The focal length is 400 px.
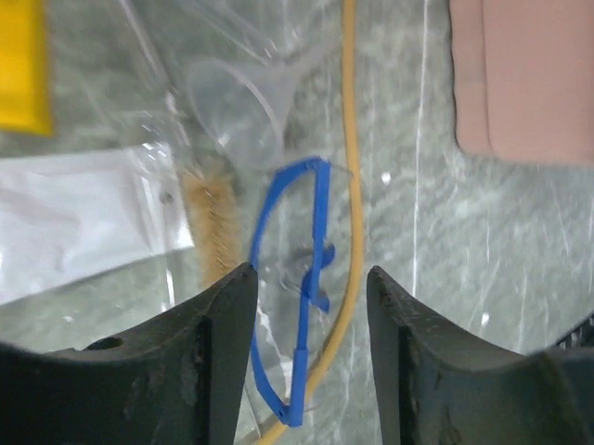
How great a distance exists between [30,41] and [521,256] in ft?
1.21

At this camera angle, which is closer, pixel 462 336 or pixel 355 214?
pixel 462 336

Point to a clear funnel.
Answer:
[241, 102]

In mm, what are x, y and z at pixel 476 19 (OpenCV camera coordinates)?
(120, -136, 257)

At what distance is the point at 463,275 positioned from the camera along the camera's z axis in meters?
0.32

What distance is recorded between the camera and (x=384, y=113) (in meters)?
0.27

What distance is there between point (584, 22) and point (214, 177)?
0.677 feet

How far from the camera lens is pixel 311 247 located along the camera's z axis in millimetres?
264

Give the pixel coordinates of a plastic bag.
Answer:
[65,222]

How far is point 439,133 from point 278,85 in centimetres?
12.8

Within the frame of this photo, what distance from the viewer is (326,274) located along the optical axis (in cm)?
27.1

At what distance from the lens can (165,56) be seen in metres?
0.22

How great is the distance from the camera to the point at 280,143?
24.6 centimetres

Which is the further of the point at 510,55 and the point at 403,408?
the point at 510,55

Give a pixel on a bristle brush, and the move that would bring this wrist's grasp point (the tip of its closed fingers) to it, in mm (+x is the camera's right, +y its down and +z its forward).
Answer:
(214,222), offset (-50, -18, 75)

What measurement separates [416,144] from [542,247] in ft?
0.56

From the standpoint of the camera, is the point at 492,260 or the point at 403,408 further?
the point at 492,260

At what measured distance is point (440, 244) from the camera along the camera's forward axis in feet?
1.00

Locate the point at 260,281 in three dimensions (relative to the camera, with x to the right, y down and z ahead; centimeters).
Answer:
(-2.2, 3.7, 25.4)

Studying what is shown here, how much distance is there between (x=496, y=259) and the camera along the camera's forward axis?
1.078 ft

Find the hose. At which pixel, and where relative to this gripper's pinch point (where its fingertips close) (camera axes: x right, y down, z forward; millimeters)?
(352, 185), offset (32, -43, 119)
